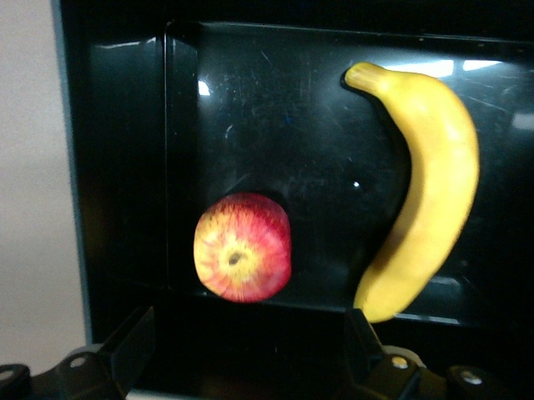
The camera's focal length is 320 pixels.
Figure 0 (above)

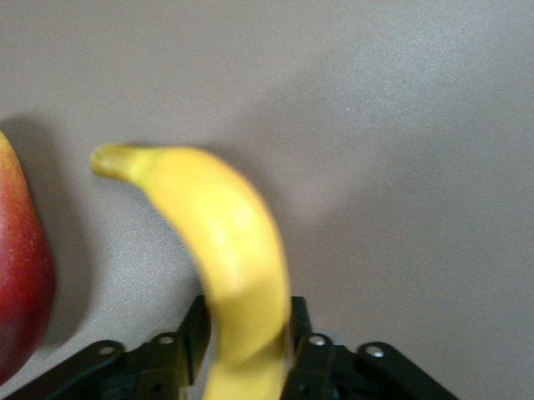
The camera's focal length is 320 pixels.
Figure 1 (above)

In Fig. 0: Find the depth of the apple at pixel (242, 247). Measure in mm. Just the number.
198
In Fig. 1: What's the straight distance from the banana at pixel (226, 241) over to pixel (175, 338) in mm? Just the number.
40
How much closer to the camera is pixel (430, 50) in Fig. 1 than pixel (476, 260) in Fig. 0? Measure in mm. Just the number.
85
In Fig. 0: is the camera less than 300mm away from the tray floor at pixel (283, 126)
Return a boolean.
true
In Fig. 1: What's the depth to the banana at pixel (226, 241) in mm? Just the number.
131
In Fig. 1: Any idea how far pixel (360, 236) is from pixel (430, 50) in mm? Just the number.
105
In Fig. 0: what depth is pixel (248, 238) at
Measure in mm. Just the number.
197
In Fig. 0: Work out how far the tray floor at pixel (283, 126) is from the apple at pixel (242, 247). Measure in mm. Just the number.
97
